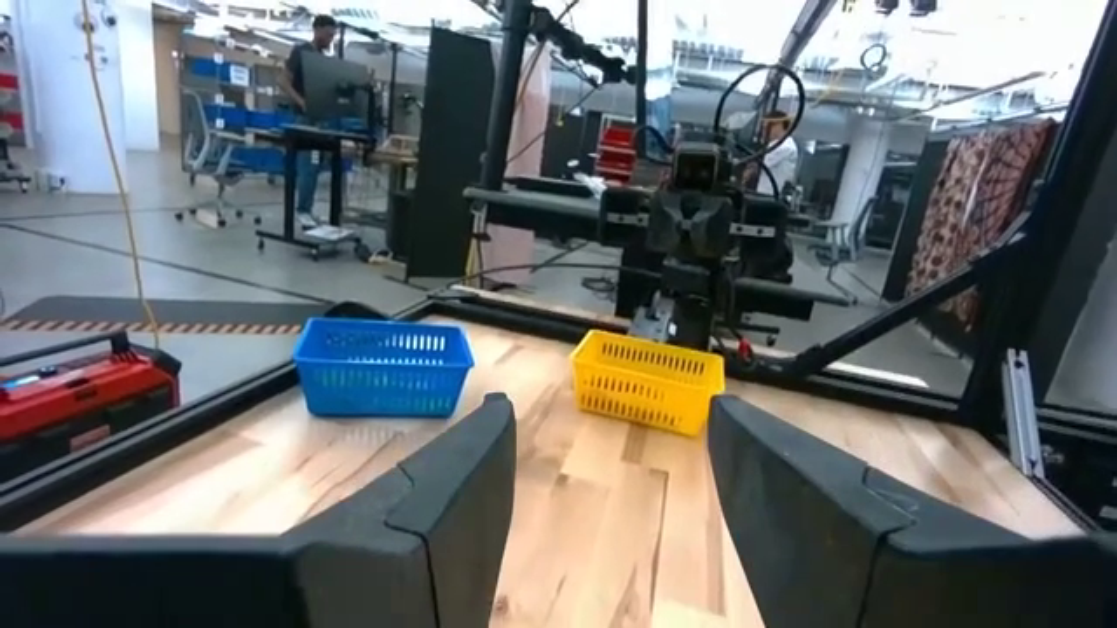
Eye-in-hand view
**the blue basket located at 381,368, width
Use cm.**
It's about 13.9 centimetres across.

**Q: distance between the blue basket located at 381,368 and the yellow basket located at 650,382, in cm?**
Straight line: 24.8 centimetres.

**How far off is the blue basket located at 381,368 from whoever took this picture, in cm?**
I'd say 48.1 centimetres.

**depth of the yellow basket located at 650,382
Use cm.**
Approximately 54.6 centimetres.

